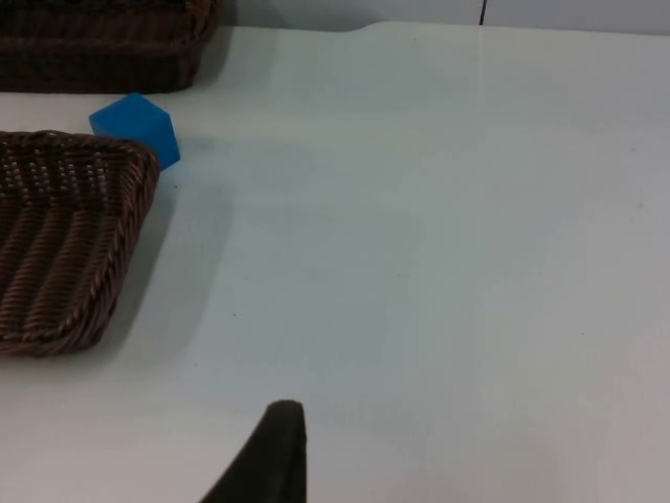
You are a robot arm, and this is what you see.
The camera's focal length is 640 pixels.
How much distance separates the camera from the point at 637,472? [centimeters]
Seen from the camera, the point at 637,472 lies at a depth of 39.3 cm.
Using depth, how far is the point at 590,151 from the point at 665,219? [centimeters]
Between the point at 590,151 and the point at 665,219, the distance is 9.5 cm.
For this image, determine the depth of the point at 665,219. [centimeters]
Along the camera's viewing axis, the point at 665,219 is 52.9 cm out.
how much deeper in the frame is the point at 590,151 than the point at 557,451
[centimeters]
Subtracting the depth of the point at 557,451 from that of the point at 590,151 gives 18.2 cm.
